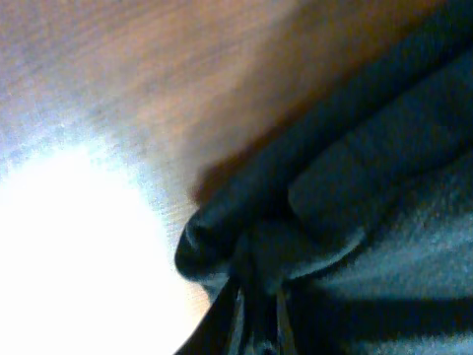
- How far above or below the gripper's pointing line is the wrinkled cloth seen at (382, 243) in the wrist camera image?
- up 0.4 inches
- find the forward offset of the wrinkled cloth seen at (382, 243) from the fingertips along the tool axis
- roughly 0.4 inches
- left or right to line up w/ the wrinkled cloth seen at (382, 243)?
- right
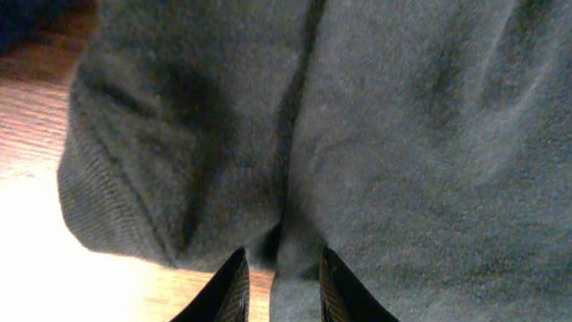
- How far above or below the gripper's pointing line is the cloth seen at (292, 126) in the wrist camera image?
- up 1.6 inches
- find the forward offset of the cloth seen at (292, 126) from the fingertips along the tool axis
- roughly 0.8 inches
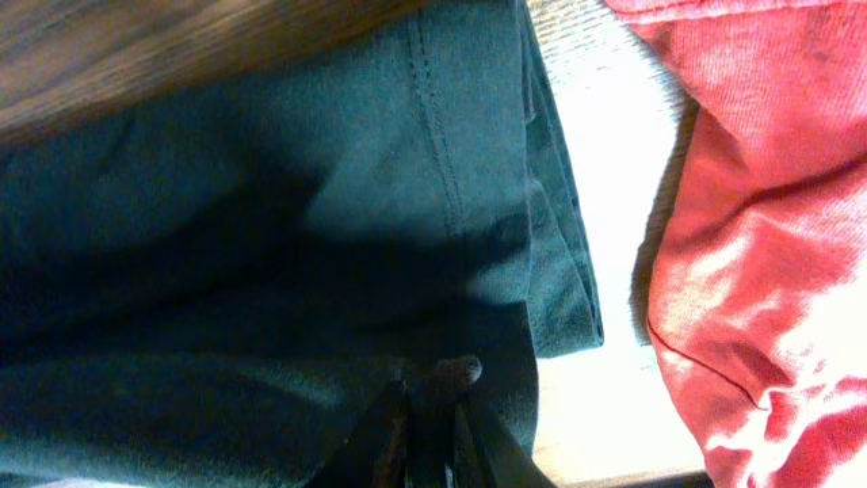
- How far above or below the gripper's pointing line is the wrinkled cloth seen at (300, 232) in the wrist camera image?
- up 0.5 inches
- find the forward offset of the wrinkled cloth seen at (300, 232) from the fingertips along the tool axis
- roughly 2.5 inches
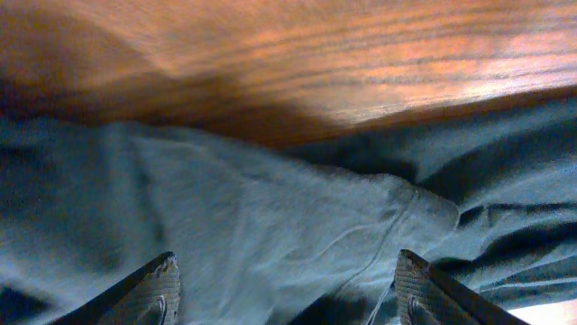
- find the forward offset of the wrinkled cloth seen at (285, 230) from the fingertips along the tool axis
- roughly 2.6 inches
